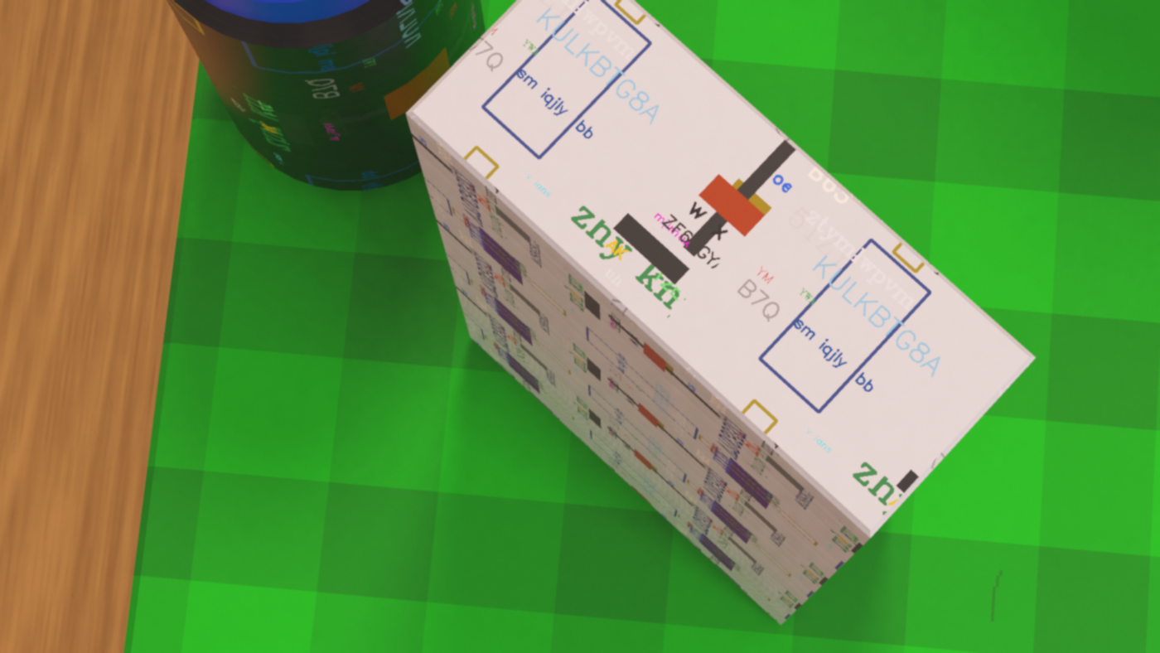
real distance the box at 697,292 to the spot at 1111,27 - 22.7 cm.
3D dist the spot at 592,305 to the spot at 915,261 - 5.0 cm.
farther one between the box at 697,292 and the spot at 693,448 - The spot at 693,448.
